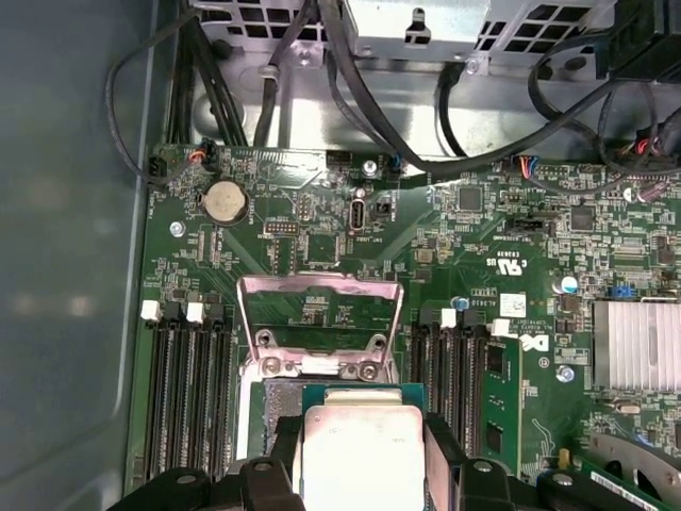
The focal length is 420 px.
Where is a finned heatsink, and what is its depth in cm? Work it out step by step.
Pixel: (638, 345)
Edge pixels: (636, 302), (636, 390)
Span in pixels = 390 - 302 = 88 px
Real span ≈ 4.1 cm
Distance = focal length * real span / span in pixels = 420 * 4.1 / 88 = 19.6 cm
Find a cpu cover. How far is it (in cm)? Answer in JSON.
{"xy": [320, 283], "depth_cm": 20.3}
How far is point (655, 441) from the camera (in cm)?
20.5
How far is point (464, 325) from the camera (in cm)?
19.1
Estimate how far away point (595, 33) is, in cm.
20.7
